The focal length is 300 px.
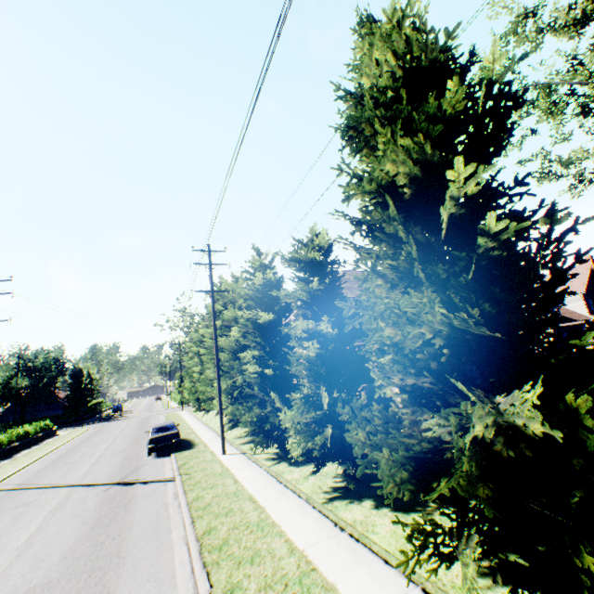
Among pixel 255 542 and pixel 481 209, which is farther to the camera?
pixel 255 542

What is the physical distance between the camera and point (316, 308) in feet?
31.6

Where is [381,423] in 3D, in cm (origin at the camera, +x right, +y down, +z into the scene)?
(165, 247, 578)

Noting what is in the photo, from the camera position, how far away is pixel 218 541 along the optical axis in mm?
7273

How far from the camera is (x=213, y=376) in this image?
2398 cm

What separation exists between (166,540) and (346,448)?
17.9 ft

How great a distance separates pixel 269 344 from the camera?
50.4ft

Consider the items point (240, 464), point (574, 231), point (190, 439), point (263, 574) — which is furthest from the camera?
point (190, 439)

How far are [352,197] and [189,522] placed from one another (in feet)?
32.7

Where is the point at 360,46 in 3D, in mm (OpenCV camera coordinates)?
(1357, -5339, 6340)

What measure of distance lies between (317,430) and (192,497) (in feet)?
17.1

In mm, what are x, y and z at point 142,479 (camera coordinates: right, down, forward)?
(-7085, 8362, 13617)

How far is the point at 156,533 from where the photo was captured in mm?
8375

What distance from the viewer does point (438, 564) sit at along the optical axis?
15.4 ft

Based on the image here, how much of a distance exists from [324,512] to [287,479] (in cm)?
344

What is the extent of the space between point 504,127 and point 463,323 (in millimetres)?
4073

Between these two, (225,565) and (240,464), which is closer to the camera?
(225,565)

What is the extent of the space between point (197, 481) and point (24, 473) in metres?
14.5

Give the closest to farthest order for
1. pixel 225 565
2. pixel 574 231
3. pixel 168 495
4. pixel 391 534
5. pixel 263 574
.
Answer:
pixel 574 231
pixel 263 574
pixel 225 565
pixel 391 534
pixel 168 495

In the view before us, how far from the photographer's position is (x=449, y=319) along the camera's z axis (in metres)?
4.73

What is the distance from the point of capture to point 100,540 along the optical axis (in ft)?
27.5

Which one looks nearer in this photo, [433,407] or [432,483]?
[432,483]

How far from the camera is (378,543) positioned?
6.50 meters
